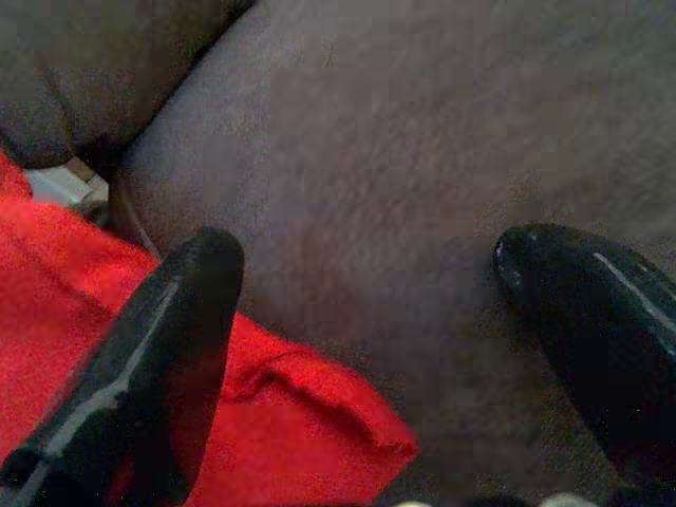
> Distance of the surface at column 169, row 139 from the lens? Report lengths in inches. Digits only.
7.8
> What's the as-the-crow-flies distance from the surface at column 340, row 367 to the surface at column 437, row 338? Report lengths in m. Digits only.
0.029
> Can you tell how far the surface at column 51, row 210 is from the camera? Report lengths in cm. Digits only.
13.6
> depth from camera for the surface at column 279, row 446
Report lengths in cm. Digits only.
10.6
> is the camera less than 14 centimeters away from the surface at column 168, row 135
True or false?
false
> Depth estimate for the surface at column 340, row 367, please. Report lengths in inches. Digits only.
4.7
